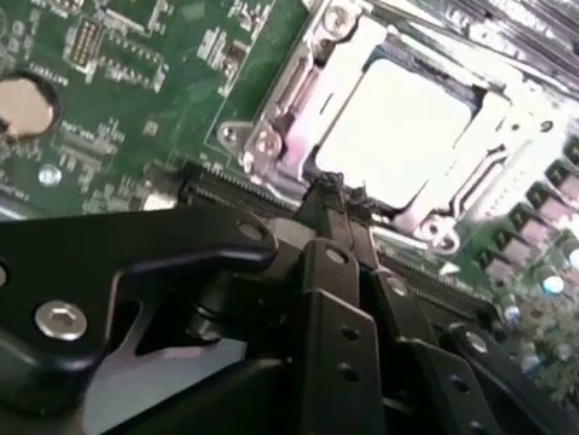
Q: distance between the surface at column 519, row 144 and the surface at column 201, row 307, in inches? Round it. about 5 in
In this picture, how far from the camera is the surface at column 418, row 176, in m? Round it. about 0.20 m
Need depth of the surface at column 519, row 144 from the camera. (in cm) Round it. about 20 cm
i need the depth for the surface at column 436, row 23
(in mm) about 178 mm
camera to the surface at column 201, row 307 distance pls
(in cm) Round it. about 11 cm
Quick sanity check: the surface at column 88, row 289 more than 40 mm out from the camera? yes
